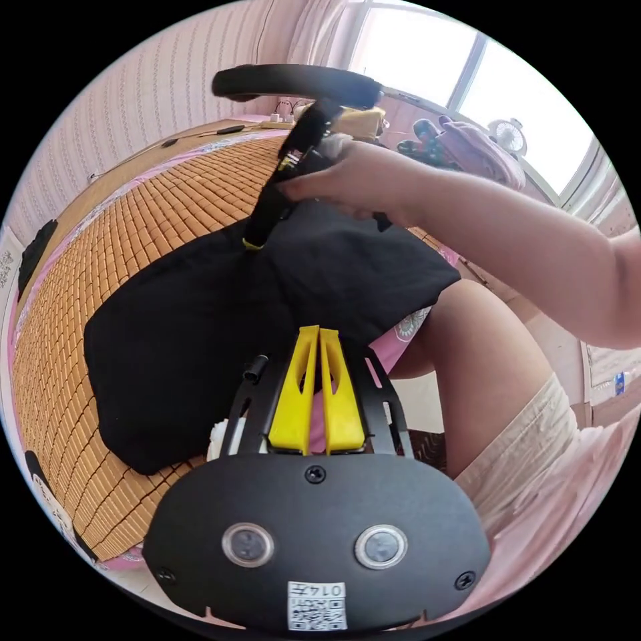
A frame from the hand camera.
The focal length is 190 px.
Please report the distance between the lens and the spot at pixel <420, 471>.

The depth is 44 mm.

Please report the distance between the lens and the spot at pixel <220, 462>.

The depth is 45 mm.

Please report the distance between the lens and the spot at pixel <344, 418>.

The depth is 69 mm.

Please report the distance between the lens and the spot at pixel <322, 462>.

The depth is 48 mm.

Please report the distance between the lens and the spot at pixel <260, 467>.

The depth is 45 mm.

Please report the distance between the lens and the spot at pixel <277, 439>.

The depth is 60 mm.

